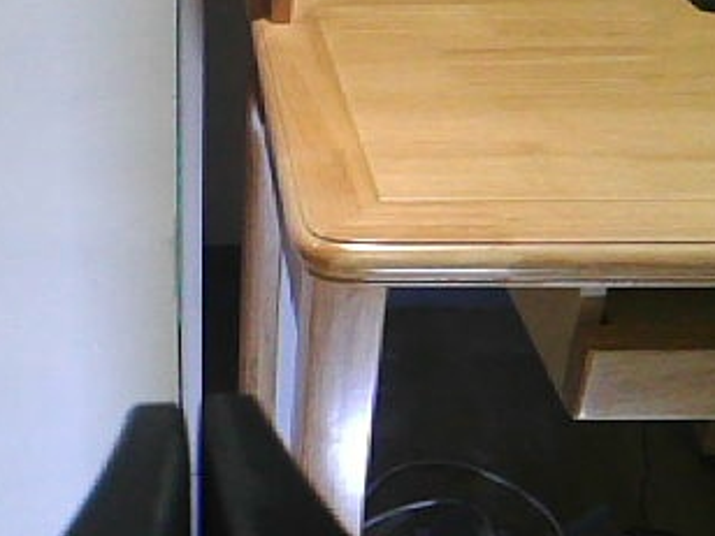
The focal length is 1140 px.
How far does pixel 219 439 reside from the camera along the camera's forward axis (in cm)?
10.7

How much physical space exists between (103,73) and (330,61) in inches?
6.55

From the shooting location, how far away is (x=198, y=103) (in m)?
0.809

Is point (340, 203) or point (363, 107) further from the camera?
point (363, 107)

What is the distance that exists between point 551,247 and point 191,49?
1.080 ft

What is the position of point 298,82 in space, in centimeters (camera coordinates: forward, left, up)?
(70.1, 3.5, 11.4)

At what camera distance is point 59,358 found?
90.6 centimetres

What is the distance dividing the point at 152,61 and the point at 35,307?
22.7cm

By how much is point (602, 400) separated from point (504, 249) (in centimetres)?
11.1

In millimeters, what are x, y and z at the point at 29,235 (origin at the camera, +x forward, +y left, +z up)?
(842, 245, 23)

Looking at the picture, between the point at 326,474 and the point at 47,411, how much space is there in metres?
0.370

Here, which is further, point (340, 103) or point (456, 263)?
point (340, 103)

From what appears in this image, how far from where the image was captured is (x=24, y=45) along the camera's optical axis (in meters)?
0.761

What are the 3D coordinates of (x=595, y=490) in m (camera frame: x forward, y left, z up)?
(1.527, -0.291, -0.276)

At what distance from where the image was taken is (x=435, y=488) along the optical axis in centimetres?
151.3

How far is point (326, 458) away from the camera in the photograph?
2.109 ft

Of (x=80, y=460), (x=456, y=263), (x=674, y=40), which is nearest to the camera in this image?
(x=456, y=263)

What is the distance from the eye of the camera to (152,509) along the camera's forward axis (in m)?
0.093

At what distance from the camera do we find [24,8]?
2.452 ft

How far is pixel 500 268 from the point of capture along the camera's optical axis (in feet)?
1.836

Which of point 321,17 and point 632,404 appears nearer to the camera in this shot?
point 632,404

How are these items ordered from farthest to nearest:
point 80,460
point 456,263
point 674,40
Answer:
point 80,460
point 674,40
point 456,263

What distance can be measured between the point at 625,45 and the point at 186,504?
2.391 feet
